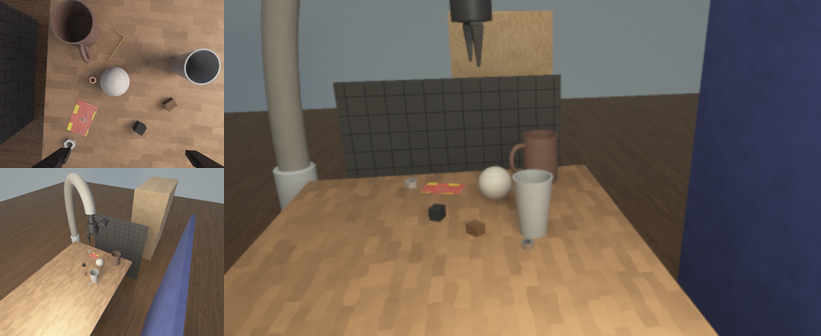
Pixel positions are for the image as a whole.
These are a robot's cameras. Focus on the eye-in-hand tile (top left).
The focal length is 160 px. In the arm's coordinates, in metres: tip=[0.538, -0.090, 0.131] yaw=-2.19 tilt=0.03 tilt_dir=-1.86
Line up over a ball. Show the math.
Ball: at (114, 81)
Going straight down, the gripper lands at: (118, 95)
Offset right in the image ≈ -0.009 m
Offset up in the image ≈ 0.034 m
Image right, in the arm's axes = (cos(yaw), sin(yaw)) = (cos(-2.19), sin(-2.19)) = (-0.580, -0.814)
Image up, in the arm's axes = (-sin(yaw), cos(yaw)) = (0.814, -0.580)
Move = offset right × image right + offset up × image up = -0.009 × (-0.580, -0.814) + 0.034 × (0.814, -0.580) = (0.033, -0.012) m
Target = tip + move = (0.538, -0.090) + (0.033, -0.012) = (0.571, -0.102) m
Distance to move = √(0.033² + (-0.012)²) = 0.035 m
Lined up to begin with (within 0.02 m)? 0.035 ≥ 0.02, so no
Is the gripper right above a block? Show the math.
Block: at (139, 128)
Going straight down, the gripper lands at: (118, 95)
Offset right in the image ≈ 0.053 m
Offset up in the image ≈ -0.084 m
Image right, in the arm's axes = (cos(yaw), sin(yaw)) = (cos(-2.19), sin(-2.19)) = (-0.580, -0.814)
Image up, in the arm's axes = (-sin(yaw), cos(yaw)) = (0.814, -0.580)
Move = offset right × image right + offset up × image up = 0.053 × (-0.580, -0.814) + (-0.084) × (0.814, -0.580) = (-0.099, 0.006) m
Target = tip + move = (0.538, -0.090) + (-0.099, 0.006) = (0.439, -0.084) m
Distance to move = √((-0.099)² + 0.006²) = 0.099 m
Lined up (within 0.02 m)? 0.099 ≥ 0.02, so no
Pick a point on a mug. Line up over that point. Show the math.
Mug: at (75, 25)
Going straight down, the gripper lands at: (118, 95)
Offset right in the image ≈ -0.101 m
Offset up in the image ≈ 0.157 m
Image right, in the arm's axes = (cos(yaw), sin(yaw)) = (cos(-2.19), sin(-2.19)) = (-0.580, -0.814)
Image up, in the arm's axes = (-sin(yaw), cos(yaw)) = (0.814, -0.580)
Move = offset right × image right + offset up × image up = -0.101 × (-0.580, -0.814) + 0.157 × (0.814, -0.580) = (0.186, -0.009) m
Target = tip + move = (0.538, -0.090) + (0.186, -0.009) = (0.724, -0.099) m
Distance to move = √(0.186² + (-0.009)²) = 0.186 m
Lined up to begin with (within 0.02 m)? 0.186 ≥ 0.02, so no
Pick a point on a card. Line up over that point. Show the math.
Card: at (82, 117)
Going straight down, the gripper lands at: (118, 95)
Offset right in the image ≈ -0.091 m
Offset up in the image ≈ -0.069 m
Image right, in the arm's axes = (cos(yaw), sin(yaw)) = (cos(-2.19), sin(-2.19)) = (-0.580, -0.814)
Image up, in the arm's axes = (-sin(yaw), cos(yaw)) = (0.814, -0.580)
Move = offset right × image right + offset up × image up = -0.091 × (-0.580, -0.814) + (-0.069) × (0.814, -0.580) = (-0.003, 0.114) m
Target = tip + move = (0.538, -0.090) + (-0.003, 0.114) = (0.535, 0.024) m
Distance to move = √((-0.003)² + 0.114²) = 0.114 m
Lined up to begin with (within 0.02 m)? 0.114 ≥ 0.02, so no
